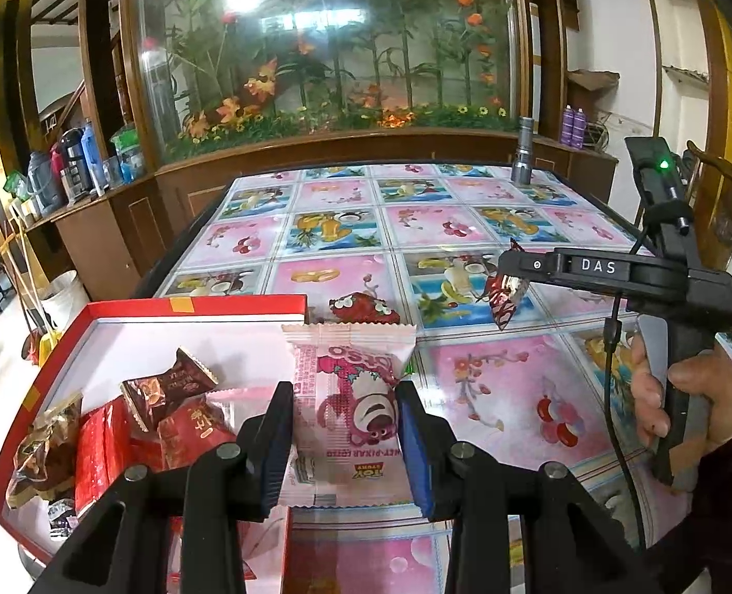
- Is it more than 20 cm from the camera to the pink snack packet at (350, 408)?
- No.
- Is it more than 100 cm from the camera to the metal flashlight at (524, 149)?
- No.
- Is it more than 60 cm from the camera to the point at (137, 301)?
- No.
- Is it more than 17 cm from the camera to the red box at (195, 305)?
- Yes.
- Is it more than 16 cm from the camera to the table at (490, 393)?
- Yes.
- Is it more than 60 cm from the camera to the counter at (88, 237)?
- Yes.
